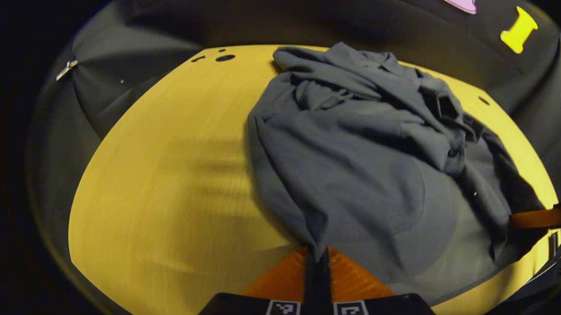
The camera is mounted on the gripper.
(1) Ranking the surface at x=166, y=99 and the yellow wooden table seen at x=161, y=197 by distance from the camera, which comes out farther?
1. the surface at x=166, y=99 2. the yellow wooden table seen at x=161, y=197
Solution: 1. the surface at x=166, y=99
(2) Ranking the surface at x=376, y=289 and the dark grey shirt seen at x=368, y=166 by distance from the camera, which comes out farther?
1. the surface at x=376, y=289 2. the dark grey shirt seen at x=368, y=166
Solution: 2. the dark grey shirt seen at x=368, y=166
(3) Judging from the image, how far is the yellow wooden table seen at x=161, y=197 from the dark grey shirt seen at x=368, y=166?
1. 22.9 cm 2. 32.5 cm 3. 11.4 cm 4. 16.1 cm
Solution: 1. 22.9 cm
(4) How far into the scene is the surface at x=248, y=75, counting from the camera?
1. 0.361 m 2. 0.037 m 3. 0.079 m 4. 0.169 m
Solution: 1. 0.361 m
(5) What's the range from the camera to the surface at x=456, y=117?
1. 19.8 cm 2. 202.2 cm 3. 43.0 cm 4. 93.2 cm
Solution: 1. 19.8 cm
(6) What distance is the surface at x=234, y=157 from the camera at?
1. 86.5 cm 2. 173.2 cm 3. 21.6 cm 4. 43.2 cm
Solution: 3. 21.6 cm
